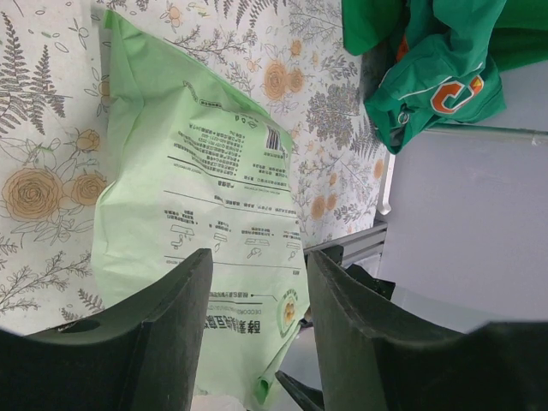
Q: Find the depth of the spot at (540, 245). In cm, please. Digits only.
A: 66
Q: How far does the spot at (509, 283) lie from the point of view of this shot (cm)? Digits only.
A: 70
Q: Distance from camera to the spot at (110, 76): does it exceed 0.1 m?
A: yes
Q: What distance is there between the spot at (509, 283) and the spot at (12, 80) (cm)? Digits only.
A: 81
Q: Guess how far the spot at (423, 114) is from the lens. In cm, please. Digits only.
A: 67
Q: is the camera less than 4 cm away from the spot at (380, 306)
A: no
